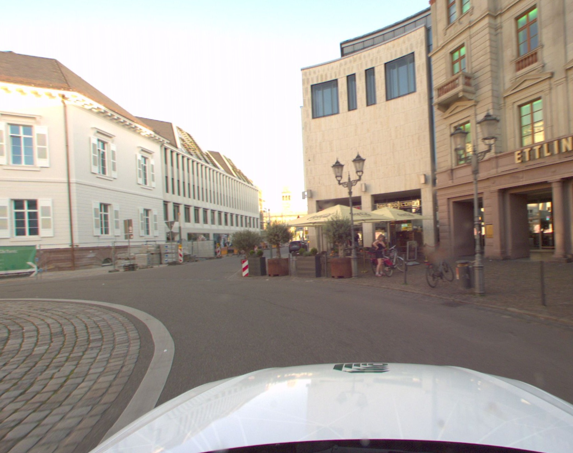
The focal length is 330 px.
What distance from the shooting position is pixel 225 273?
1926 cm

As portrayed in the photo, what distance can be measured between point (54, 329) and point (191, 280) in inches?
352

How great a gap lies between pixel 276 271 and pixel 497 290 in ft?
30.9

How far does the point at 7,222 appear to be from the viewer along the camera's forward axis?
2775 centimetres

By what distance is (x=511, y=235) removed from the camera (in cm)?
1391

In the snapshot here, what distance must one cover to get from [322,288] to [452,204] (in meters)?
11.3

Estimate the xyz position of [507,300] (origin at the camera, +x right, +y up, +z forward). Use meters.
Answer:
(4.96, -1.64, 6.60)

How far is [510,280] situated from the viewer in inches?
331

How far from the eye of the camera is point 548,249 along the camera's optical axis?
52.5 ft

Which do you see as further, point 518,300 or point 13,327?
point 13,327

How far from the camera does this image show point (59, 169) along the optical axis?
28.9m

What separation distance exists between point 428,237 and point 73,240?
25.9m

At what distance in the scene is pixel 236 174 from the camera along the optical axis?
225 feet

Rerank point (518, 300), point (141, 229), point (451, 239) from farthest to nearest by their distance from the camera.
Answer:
point (141, 229), point (451, 239), point (518, 300)

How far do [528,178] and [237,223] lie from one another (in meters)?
55.8

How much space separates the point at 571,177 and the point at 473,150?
7.39m

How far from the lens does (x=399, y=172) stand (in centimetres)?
2063

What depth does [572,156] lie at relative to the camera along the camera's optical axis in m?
10.7

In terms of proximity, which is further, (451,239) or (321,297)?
(451,239)

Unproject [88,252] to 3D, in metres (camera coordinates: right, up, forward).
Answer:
(-14.85, -2.09, 29.76)

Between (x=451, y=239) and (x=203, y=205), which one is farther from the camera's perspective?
(x=203, y=205)

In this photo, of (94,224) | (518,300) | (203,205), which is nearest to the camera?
(518,300)

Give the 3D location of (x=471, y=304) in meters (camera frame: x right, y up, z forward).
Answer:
(4.22, -1.75, 6.88)
